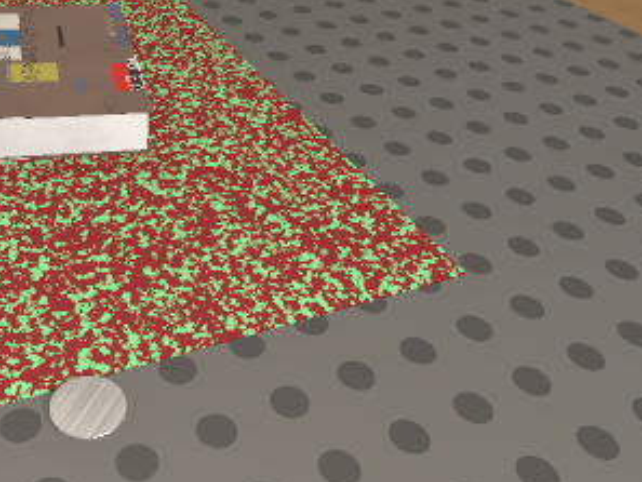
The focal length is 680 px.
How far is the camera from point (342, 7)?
19.54 inches

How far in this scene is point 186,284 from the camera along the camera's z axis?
0.254m

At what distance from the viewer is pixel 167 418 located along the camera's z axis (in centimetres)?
20.6

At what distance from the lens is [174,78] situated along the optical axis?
1.240ft

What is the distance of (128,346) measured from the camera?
22.4 cm

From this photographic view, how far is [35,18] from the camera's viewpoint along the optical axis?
0.359m

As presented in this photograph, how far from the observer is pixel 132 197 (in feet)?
0.947

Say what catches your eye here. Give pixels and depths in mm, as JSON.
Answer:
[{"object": "coin", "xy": [87, 409], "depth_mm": 198}]
